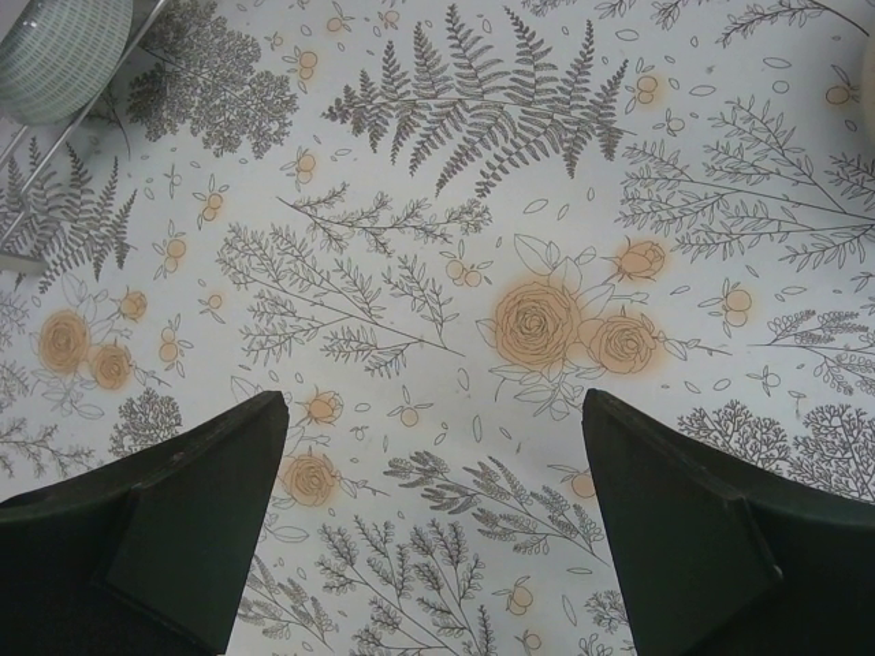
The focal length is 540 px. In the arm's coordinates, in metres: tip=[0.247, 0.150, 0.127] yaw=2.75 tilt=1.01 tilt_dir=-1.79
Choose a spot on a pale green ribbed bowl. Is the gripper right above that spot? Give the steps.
Pale green ribbed bowl: at (62, 48)
Where the gripper would land: (499, 399)
Gap right in the picture ~ -0.205 m
Gap up in the picture ~ 0.173 m
Picture right, in the arm's axes = (cos(yaw), sin(yaw)) = (cos(2.75), sin(2.75)) = (-0.924, 0.382)
Picture up, in the arm's axes = (-sin(yaw), cos(yaw)) = (-0.382, -0.924)
Move = gap right * picture right + gap up * picture up = -0.205 * (-0.924, 0.382) + 0.173 * (-0.382, -0.924) = (0.123, -0.238) m
New position = tip + move = (0.247, 0.150) + (0.123, -0.238) = (0.370, -0.088) m
Length of the move = sqrt(0.123**2 + (-0.238)**2) = 0.268 m
Lined up (within 0.02 m)? 0.268 >= 0.02, so no
